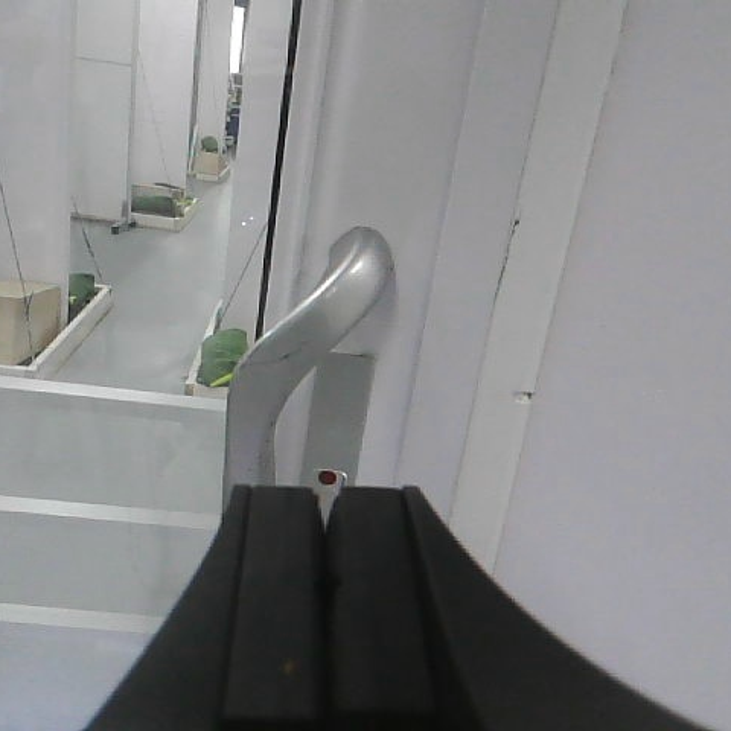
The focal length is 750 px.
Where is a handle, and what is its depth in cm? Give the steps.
Location: (297, 343)
Opposite edges: (222, 482), (369, 229)
Size in pixels = sqrt((369 - 222)^2 + (482 - 229)^2) = 293 px
True size: about 13.1 cm
Distance = focal length * true size / size in pixels = 750 * 13.1 / 293 = 33.5 cm
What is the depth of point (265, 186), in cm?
41.6
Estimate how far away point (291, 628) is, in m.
0.08
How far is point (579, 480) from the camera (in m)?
0.41
